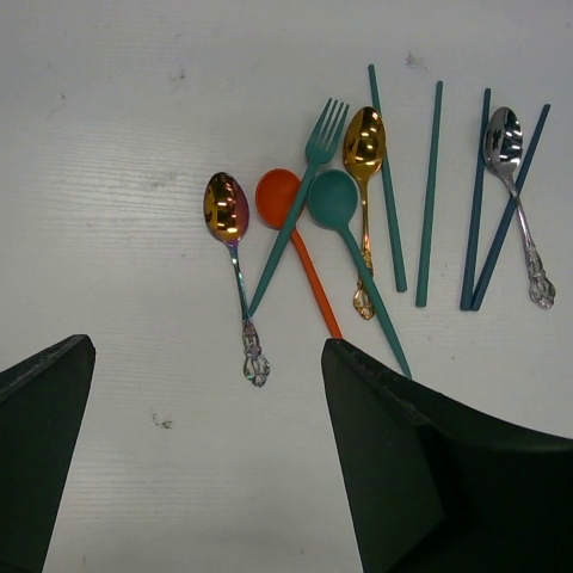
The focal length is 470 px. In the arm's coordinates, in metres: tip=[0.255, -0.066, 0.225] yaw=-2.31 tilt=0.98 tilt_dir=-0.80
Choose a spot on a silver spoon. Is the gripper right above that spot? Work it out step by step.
Silver spoon: at (504, 140)
Where the gripper would land: (195, 342)
Offset right in the picture ≈ 0.240 m
Offset up in the picture ≈ 0.159 m
Picture right, in the arm's axes = (cos(yaw), sin(yaw)) = (cos(-2.31), sin(-2.31)) = (-0.674, -0.739)
Picture up, in the arm's axes = (-sin(yaw), cos(yaw)) = (0.739, -0.674)
Move = offset right * picture right + offset up * picture up = 0.240 * (-0.674, -0.739) + 0.159 * (0.739, -0.674) = (-0.044, -0.285) m
Target = tip + move = (0.255, -0.066) + (-0.044, -0.285) = (0.211, -0.351) m
Length of the move = sqrt((-0.044)^2 + (-0.285)^2) = 0.288 m
Lined up (within 0.02 m)? 0.288 >= 0.02, so no
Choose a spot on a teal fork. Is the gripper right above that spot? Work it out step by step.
Teal fork: at (322, 142)
Where the gripper would land: (195, 342)
Offset right in the picture ≈ 0.099 m
Offset up in the picture ≈ 0.158 m
Picture right, in the arm's axes = (cos(yaw), sin(yaw)) = (cos(-2.31), sin(-2.31)) = (-0.674, -0.739)
Picture up, in the arm's axes = (-sin(yaw), cos(yaw)) = (0.739, -0.674)
Move = offset right * picture right + offset up * picture up = 0.099 * (-0.674, -0.739) + 0.158 * (0.739, -0.674) = (0.050, -0.180) m
Target = tip + move = (0.255, -0.066) + (0.050, -0.180) = (0.305, -0.246) m
Length of the move = sqrt(0.050^2 + (-0.180)^2) = 0.187 m
Lined up (within 0.02 m)? 0.187 >= 0.02, so no
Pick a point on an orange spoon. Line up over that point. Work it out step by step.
Orange spoon: at (278, 185)
Where the gripper would land: (195, 342)
Offset right in the picture ≈ 0.061 m
Offset up in the picture ≈ 0.119 m
Picture right, in the arm's axes = (cos(yaw), sin(yaw)) = (cos(-2.31), sin(-2.31)) = (-0.674, -0.739)
Picture up, in the arm's axes = (-sin(yaw), cos(yaw)) = (0.739, -0.674)
Move = offset right * picture right + offset up * picture up = 0.061 * (-0.674, -0.739) + 0.119 * (0.739, -0.674) = (0.047, -0.125) m
Target = tip + move = (0.255, -0.066) + (0.047, -0.125) = (0.302, -0.191) m
Length of the move = sqrt(0.047^2 + (-0.125)^2) = 0.134 m
Lined up before moving (within 0.02 m)? 0.134 >= 0.02, so no
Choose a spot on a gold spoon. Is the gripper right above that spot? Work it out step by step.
Gold spoon: at (365, 134)
Where the gripper would land: (195, 342)
Offset right in the picture ≈ 0.127 m
Offset up in the picture ≈ 0.159 m
Picture right, in the arm's axes = (cos(yaw), sin(yaw)) = (cos(-2.31), sin(-2.31)) = (-0.674, -0.739)
Picture up, in the arm's axes = (-sin(yaw), cos(yaw)) = (0.739, -0.674)
Move = offset right * picture right + offset up * picture up = 0.127 * (-0.674, -0.739) + 0.159 * (0.739, -0.674) = (0.032, -0.201) m
Target = tip + move = (0.255, -0.066) + (0.032, -0.201) = (0.287, -0.267) m
Length of the move = sqrt(0.032^2 + (-0.201)^2) = 0.204 m
Lined up (within 0.02 m)? 0.204 >= 0.02, so no
